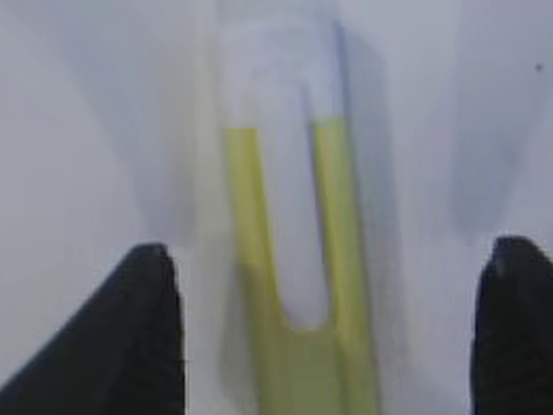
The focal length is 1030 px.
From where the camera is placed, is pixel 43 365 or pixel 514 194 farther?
pixel 514 194

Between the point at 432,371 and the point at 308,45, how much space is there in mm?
50

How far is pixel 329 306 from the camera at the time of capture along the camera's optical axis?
12.8 centimetres

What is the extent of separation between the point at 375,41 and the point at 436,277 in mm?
33

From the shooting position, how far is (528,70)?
0.422 feet

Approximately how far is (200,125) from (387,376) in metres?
0.04

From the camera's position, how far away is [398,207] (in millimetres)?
135

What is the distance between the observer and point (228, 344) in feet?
0.47

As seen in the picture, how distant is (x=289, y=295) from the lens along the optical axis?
126mm

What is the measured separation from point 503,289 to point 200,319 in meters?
0.05

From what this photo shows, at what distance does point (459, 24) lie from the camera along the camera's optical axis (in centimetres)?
12.7

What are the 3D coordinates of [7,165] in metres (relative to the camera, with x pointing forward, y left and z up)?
(0.135, 0.034, 0.006)

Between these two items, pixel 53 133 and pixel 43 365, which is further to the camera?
pixel 53 133

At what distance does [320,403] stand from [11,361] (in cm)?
4.2

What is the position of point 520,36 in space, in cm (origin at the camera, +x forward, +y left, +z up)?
(12.7, -3.1, 2.1)

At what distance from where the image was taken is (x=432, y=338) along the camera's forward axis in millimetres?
141

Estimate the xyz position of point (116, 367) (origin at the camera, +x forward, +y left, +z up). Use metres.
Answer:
(0.092, 0.013, -0.013)

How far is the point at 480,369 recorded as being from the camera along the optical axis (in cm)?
11.7

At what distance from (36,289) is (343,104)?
0.05 m

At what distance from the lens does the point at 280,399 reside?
134 millimetres

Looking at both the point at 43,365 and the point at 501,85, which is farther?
the point at 501,85
